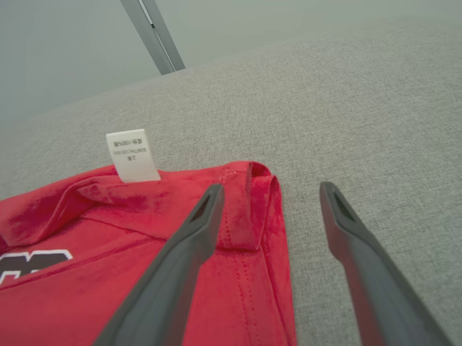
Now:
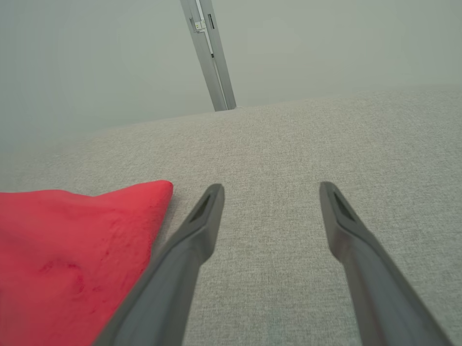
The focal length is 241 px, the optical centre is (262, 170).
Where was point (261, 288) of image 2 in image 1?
hidden
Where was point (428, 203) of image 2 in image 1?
[360, 145]
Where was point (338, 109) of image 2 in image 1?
[277, 56]
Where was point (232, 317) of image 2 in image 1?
hidden
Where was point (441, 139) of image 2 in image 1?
[383, 73]
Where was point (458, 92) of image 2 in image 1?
[408, 20]
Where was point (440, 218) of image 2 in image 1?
[372, 160]
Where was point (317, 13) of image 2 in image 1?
out of view
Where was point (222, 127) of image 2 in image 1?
[150, 94]
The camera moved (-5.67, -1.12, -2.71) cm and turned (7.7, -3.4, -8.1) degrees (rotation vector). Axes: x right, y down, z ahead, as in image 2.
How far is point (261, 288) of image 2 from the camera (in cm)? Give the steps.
Same point in image 1: hidden, so can't triangulate
Depth ≈ 16.6 cm
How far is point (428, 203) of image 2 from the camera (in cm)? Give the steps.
Same point in image 1: (360, 145)
Lens distortion: small
Without the rotation = (360, 145) rotated by (-7.7, 3.4, 8.1) degrees = (377, 193)
Disparity in x = 377 - 428 = -51 px
Pixels from centre = 377 - 262 = 115 px
Depth = (focal length * move right - pixels from centre * move ahead) / disparity = (241 * (-5.67) - 115 * (-2.71)) / (-51) = (-1366.47 - (-311.65)) / (-51) = -1054.82 / (-51) = 20.7 cm
